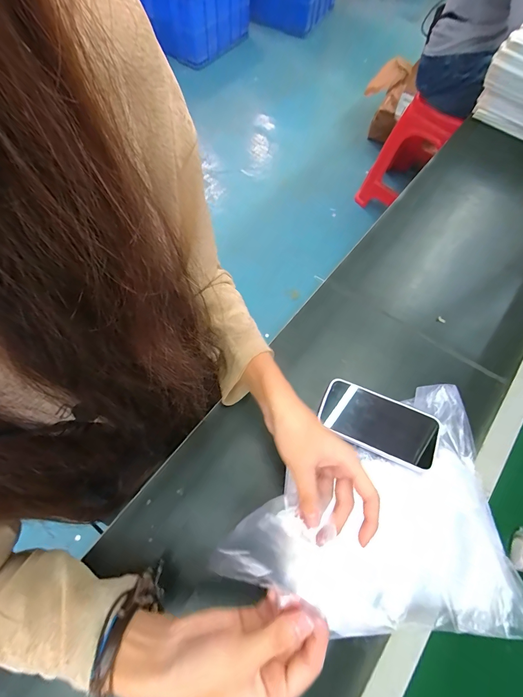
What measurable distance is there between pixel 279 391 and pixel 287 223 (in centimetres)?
154.3

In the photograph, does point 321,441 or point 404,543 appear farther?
point 404,543

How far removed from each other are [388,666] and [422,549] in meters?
0.112

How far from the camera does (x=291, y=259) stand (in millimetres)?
1562

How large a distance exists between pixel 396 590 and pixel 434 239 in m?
0.527

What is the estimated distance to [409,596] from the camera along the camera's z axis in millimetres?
329

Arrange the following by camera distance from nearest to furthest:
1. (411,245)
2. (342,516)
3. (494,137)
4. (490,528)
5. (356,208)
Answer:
1. (342,516)
2. (490,528)
3. (411,245)
4. (494,137)
5. (356,208)

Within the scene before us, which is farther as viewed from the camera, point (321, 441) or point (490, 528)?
point (490, 528)

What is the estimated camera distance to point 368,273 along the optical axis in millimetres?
521

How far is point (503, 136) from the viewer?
2.228 ft

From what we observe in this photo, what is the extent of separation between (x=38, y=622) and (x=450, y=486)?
429 mm

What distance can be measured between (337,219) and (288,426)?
4.975 feet

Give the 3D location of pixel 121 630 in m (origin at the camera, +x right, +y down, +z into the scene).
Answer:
(-0.114, 0.230, 0.252)

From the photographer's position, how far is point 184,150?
0.850ft

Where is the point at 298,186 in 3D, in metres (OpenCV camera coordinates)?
(0.209, -0.921, 1.766)

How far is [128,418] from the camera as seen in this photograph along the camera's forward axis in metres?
0.288

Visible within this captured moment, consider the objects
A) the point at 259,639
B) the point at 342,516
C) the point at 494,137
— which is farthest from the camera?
the point at 494,137

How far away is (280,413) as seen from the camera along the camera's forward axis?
0.299 m

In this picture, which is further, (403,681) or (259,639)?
(403,681)

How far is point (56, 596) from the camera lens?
0.281 metres

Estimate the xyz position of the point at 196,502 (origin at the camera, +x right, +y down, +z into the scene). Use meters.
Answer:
(-0.083, 0.197, 0.396)

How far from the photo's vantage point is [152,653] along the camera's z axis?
0.233 meters

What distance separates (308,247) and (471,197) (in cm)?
99.9
